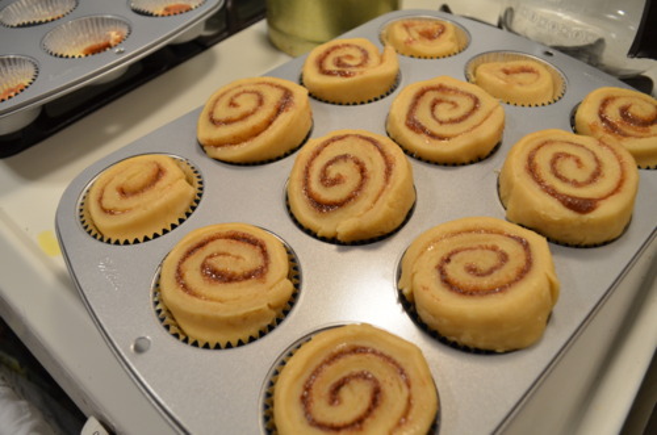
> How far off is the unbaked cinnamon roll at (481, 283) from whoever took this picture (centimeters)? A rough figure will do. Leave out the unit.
42
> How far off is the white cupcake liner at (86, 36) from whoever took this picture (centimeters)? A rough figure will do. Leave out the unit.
60
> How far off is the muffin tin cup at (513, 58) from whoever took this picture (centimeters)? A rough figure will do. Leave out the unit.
57
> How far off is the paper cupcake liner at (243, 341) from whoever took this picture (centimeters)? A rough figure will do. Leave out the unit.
42
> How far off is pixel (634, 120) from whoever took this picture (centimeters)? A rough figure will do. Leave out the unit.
51
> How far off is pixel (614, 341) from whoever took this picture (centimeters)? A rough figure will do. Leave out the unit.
47
